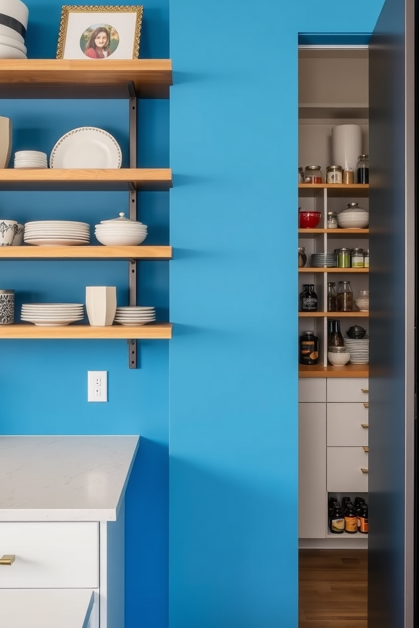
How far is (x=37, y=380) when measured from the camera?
6.61 feet

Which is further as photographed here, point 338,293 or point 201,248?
point 338,293

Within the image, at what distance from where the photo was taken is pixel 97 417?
202cm

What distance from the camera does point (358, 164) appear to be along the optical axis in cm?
346

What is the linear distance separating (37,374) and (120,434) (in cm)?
37

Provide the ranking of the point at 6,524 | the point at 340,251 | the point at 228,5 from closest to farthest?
1. the point at 6,524
2. the point at 228,5
3. the point at 340,251

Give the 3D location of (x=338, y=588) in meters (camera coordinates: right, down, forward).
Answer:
(0.63, 1.33, 2.82)

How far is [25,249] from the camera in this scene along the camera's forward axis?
5.62 ft

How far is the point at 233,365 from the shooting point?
74.7 inches

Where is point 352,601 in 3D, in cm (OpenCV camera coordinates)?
(66, 134, 270)

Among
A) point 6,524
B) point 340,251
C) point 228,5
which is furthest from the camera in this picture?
point 340,251

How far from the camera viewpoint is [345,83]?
10.8 ft

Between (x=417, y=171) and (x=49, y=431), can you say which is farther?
(x=49, y=431)

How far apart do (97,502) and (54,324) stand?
0.61 m

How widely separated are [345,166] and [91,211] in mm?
1977

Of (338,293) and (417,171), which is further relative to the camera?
(338,293)

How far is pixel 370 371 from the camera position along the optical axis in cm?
202

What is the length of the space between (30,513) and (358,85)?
296 cm

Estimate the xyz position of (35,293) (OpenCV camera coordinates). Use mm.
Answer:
(-619, -73, 2003)

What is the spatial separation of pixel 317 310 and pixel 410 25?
230 centimetres

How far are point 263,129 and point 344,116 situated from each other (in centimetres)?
194

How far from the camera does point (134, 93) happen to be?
1902 millimetres

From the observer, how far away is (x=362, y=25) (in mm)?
1860
